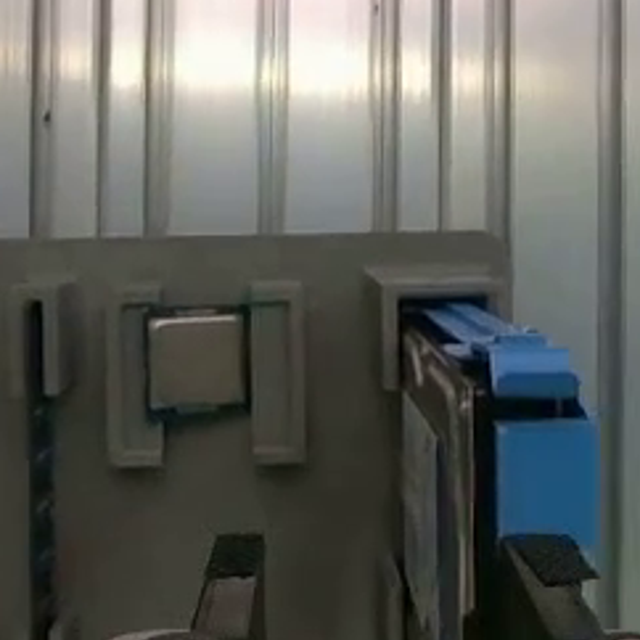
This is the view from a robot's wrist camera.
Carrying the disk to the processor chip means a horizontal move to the left in the frame.
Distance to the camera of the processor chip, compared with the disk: farther.
